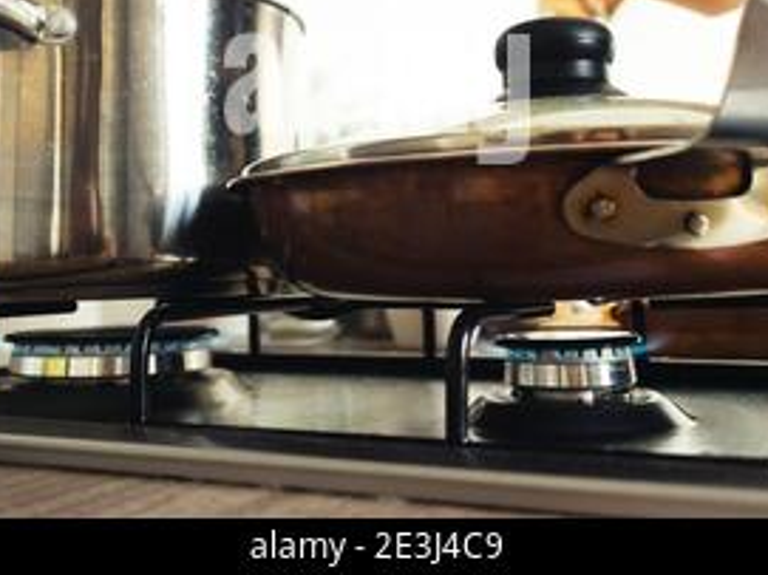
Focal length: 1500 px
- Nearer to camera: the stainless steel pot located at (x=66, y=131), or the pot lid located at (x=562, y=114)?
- the pot lid
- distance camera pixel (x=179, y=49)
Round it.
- about 78 cm
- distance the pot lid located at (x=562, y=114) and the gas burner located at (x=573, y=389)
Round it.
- about 12 cm
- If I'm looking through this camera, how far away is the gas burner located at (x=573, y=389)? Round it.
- about 66 cm
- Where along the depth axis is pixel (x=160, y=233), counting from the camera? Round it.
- about 75 cm
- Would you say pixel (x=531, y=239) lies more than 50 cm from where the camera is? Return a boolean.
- true
